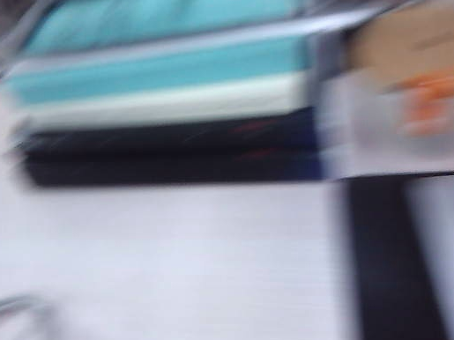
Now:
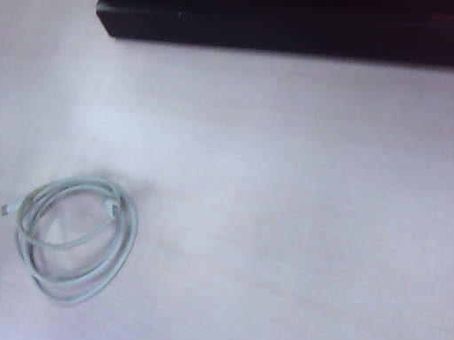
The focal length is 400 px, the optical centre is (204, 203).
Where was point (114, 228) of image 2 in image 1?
[39, 334]
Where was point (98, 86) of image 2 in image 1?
[25, 224]
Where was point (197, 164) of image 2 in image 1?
[110, 269]
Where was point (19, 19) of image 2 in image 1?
out of view
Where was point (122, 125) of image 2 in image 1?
[46, 250]
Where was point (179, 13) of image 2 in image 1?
[88, 165]
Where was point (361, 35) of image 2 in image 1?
[213, 168]
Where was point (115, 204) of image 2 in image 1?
[41, 313]
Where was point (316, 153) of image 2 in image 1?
[196, 247]
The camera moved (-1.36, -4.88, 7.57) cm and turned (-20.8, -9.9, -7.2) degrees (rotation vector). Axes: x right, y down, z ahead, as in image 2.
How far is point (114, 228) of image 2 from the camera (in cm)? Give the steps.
Same point in image 1: (39, 334)
Lens distortion: small
Without the rotation = (39, 334) rotated by (20.8, 9.9, 7.2) degrees = (116, 166)
Shift in y = 166 − 228 = -62 px
Pixels from centre = 166 − 203 = -37 px
Depth = (focal length × move down − pixels from centre × move ahead) / shift = (400 × (-4.88) − (-37) × 7.57) / (-62) = (-1952 − (-280.09)) / (-62) = -1671.91 / (-62) = 27.0 cm
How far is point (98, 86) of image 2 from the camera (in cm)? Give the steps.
Same point in image 1: (25, 224)
Lens distortion: small
Without the rotation = (25, 224) rotated by (20.8, 9.9, 7.2) degrees = (104, 59)
Shift in y = 59 − 86 = -27 px
Pixels from centre = 59 − 203 = -144 px
Depth = (focal length × move down − pixels from centre × move ahead) / shift = (400 × (-4.88) − (-144) × 7.57) / (-27) = (-1952 − (-1090.08)) / (-27) = -861.92 / (-27) = 31.9 cm
